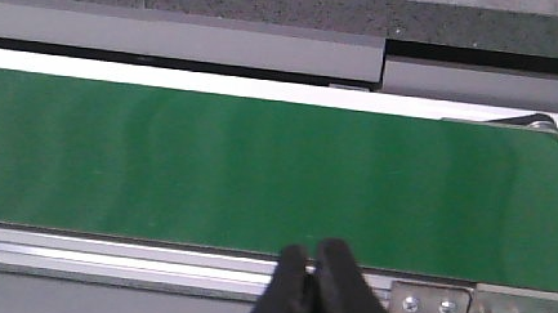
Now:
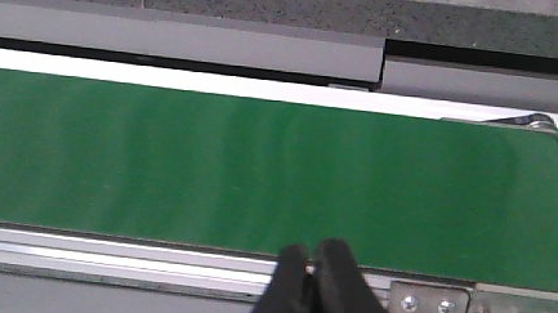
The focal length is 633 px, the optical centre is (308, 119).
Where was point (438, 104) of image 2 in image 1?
[439, 105]
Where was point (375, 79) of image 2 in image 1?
[376, 79]
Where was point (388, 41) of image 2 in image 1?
[388, 41]
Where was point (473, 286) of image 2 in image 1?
[474, 286]
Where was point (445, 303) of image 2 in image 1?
[446, 303]
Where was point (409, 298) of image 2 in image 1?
[410, 298]
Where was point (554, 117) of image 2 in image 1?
[555, 117]
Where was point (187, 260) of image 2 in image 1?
[186, 260]
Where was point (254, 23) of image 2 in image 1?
[254, 23]
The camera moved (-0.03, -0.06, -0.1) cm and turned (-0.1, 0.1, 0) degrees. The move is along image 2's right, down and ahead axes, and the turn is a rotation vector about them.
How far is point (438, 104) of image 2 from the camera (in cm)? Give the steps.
Same point in image 1: (439, 105)
Lens distortion: small
Corrected for the turn = (439, 105) rotated by (0.1, -0.1, 0) degrees = (438, 104)
Disparity in x = 438 - 438 = 0 px, too small to triangulate
Estimated depth ≈ 58.9 cm
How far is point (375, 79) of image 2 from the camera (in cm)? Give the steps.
Same point in image 1: (376, 79)
Lens distortion: small
Corrected for the turn = (376, 79) rotated by (0.1, -0.1, 0) degrees = (375, 78)
Disparity in y = 78 - 79 = -1 px, too small to triangulate
Estimated depth ≈ 60.3 cm
